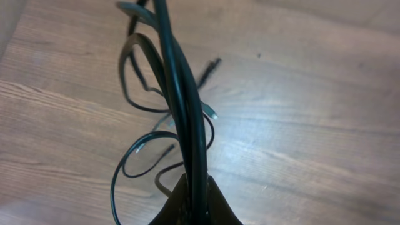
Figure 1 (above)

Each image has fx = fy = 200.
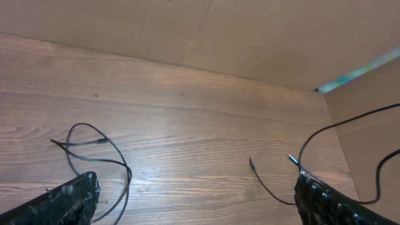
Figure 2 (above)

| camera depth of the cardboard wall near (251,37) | 0.624 metres |
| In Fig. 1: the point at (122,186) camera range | 0.462 metres |
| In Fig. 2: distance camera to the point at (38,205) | 0.062 metres |
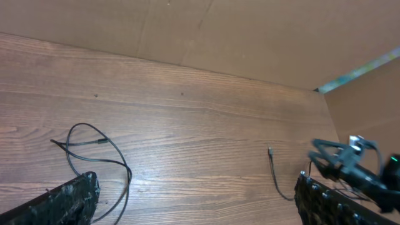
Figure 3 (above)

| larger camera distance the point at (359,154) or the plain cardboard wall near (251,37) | the plain cardboard wall near (251,37) |
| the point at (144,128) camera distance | 0.581 metres |
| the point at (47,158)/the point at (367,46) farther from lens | the point at (367,46) |
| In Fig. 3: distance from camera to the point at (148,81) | 0.645 metres |
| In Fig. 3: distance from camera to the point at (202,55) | 0.684 metres |
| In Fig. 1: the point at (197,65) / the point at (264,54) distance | 0.172 metres |
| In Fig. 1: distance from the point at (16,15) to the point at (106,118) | 0.373 metres |
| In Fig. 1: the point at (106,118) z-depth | 0.486 metres |
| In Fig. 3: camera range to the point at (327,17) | 0.568 metres |
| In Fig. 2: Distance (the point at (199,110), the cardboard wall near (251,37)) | 0.280 metres |
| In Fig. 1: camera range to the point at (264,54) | 0.513 metres |
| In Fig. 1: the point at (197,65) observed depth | 0.507 metres |
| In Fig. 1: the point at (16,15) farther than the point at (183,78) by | 0.457 metres |
